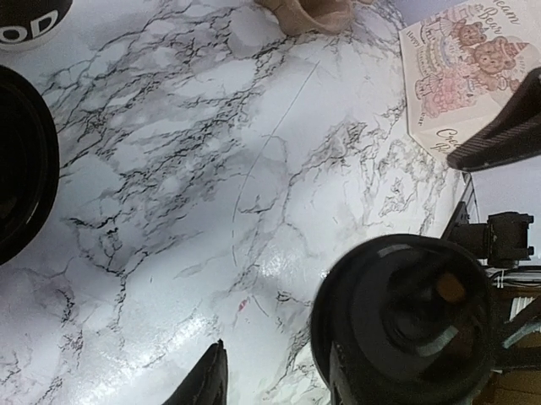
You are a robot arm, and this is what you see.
The brown cup carrier @ (330, 17) is not as close as the black lid @ (35, 131) to which side edge of the photo, right or left? Format: JSON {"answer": "left"}
After releasing the black lid @ (35, 131), which way in the camera image should the wrist move to get to the brown cup carrier @ (330, 17), right or left? Format: JSON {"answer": "right"}
Is the claim 'the black lid @ (35, 131) is nearer the camera than the brown cup carrier @ (330, 17)' true? Format: JSON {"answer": "yes"}
